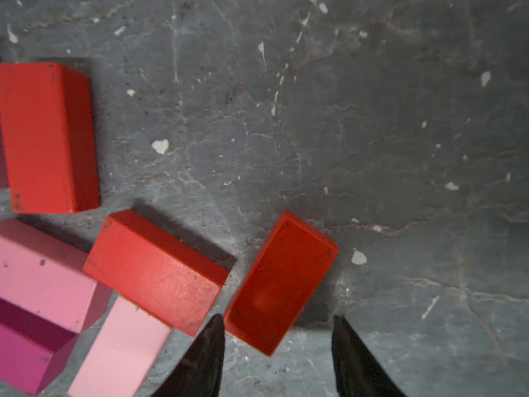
1. To get the tool pointing straight at the flat red block, which way do I go and by how much? No need to be exact. Write numbers in words.
Zero centimetres to the left; one centimetre up.
2. Say the depth of the flat red block. No need to be exact. Write numbers in words.
Ten centimetres.
